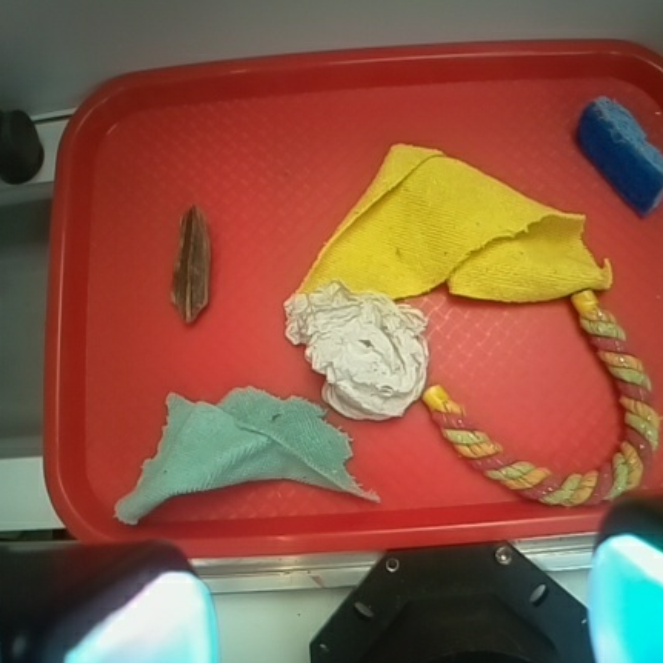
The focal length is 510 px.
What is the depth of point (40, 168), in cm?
33.0
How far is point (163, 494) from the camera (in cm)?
25.0
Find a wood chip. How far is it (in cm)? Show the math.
Location: (191, 276)
Edges: (189, 322), (194, 207)
Size in the image = sqrt((194 - 189)^2 + (322 - 207)^2) = 115 px
Physical size: about 6.9 cm
Distance = focal length * physical size / size in the image = 510 * 6.9 / 115 = 30.6 cm
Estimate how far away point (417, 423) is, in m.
0.29
